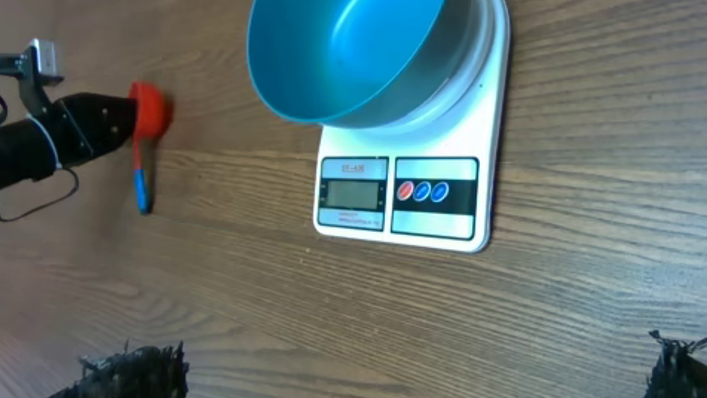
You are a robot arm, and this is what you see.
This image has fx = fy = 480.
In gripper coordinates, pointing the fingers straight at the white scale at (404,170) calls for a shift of 12 mm to the left and 56 mm down.
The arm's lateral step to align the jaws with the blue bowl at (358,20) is 49 mm to the left.
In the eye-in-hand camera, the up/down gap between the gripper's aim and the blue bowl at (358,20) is 41 mm up.
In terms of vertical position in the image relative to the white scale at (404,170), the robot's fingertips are further down.
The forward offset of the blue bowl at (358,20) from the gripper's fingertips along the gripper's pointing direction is 325 mm.
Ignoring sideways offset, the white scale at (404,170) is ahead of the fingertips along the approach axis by 253 mm.
